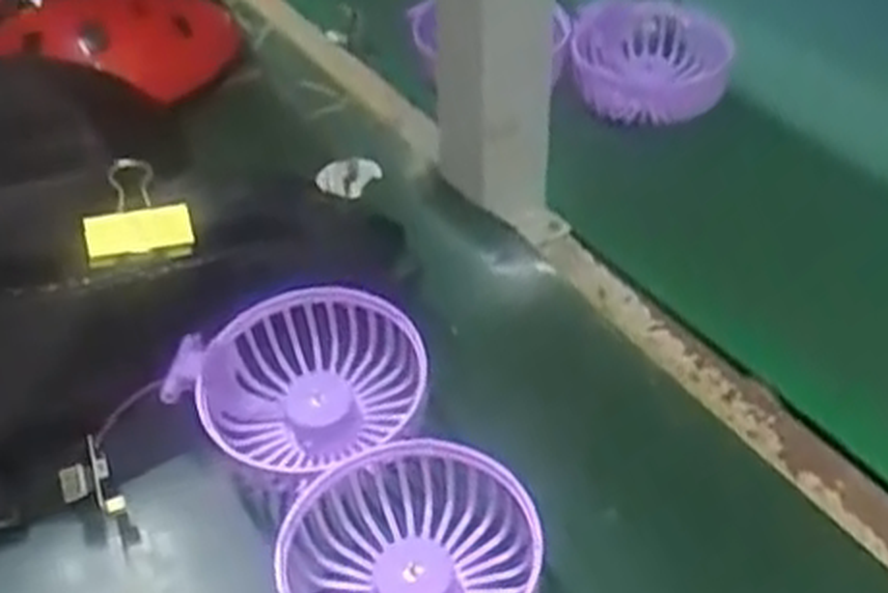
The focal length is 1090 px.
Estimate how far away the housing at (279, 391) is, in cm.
44.6
